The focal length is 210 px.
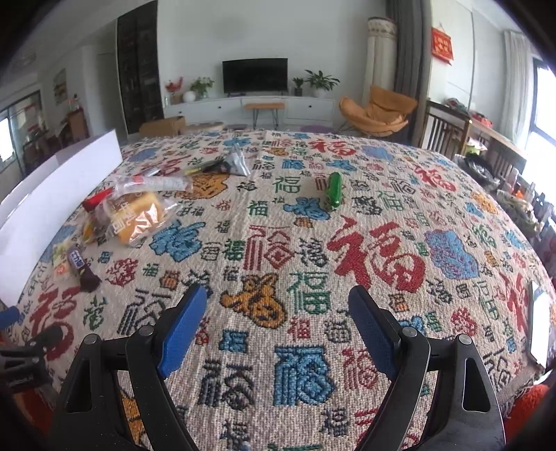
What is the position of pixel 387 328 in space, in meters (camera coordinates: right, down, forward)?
(0.044, 0.038, 0.069)

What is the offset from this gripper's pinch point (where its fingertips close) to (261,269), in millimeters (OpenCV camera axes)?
(-15, 2, 80)

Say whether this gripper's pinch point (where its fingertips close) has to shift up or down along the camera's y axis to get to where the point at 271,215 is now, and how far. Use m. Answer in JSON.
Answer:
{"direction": "up", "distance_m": 0.055}

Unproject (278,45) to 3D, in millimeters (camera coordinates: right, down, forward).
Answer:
(38, -2370, 1998)

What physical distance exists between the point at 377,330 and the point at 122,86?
12.933 ft

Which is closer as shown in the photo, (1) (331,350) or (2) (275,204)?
(1) (331,350)

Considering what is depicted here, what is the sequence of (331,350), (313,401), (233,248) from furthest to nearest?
(233,248) > (331,350) > (313,401)

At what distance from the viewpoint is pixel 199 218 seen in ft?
0.90

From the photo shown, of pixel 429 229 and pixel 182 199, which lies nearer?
pixel 429 229

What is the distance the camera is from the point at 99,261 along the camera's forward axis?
20.7cm

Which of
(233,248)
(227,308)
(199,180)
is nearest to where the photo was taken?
(227,308)

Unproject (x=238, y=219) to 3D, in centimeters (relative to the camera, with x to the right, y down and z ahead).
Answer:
(-4.7, -1.3, 26.7)

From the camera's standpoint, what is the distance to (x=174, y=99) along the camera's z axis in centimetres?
244.9

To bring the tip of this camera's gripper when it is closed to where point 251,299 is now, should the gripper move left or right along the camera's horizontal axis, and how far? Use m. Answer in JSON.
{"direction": "left", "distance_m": 0.022}

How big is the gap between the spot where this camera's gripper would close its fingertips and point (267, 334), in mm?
54

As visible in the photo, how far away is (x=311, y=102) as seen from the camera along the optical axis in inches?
92.03

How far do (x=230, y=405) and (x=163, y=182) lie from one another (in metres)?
0.27

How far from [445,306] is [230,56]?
316.2cm

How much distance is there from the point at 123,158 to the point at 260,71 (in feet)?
8.38

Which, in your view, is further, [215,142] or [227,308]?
[215,142]

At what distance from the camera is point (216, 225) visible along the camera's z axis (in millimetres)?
262

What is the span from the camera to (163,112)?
2.47 m

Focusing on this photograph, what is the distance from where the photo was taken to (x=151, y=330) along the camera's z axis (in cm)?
6.4

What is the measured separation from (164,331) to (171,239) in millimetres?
198

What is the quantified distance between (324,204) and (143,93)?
11.417ft

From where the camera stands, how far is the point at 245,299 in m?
0.18

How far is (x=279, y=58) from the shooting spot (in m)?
2.11
